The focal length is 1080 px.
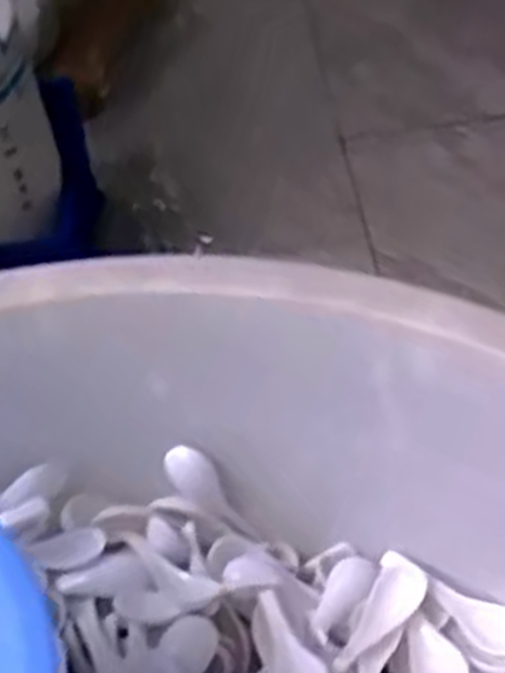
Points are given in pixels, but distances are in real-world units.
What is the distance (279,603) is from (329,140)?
4.405 ft

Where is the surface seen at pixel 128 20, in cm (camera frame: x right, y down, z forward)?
(-23.9, -61.2, 217.1)

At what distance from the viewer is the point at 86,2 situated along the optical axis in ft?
7.01

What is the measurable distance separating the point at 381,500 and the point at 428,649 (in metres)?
0.11

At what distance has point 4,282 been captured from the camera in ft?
2.24

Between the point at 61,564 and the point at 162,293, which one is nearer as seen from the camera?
the point at 162,293

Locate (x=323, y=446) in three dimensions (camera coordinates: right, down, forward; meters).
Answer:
(0.050, 0.076, 0.742)

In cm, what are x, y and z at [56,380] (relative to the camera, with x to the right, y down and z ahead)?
(-13.1, 3.0, 73.1)

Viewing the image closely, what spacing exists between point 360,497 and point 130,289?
22.5 centimetres

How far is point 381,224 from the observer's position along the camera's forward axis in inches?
69.56

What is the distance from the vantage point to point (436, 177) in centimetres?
181.4

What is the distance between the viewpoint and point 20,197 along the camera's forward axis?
1.45 meters

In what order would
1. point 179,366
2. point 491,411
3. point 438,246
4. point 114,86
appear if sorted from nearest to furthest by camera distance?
point 491,411, point 179,366, point 438,246, point 114,86

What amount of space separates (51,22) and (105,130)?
0.21 m

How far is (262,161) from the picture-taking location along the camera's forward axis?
1964 millimetres

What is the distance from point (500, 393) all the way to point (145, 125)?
58.39 inches

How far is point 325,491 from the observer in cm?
77.0

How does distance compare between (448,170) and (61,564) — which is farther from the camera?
(448,170)

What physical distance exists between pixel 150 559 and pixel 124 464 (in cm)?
7.7

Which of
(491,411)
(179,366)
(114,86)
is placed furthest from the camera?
(114,86)

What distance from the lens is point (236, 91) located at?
204.3cm

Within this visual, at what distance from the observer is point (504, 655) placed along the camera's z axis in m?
0.71
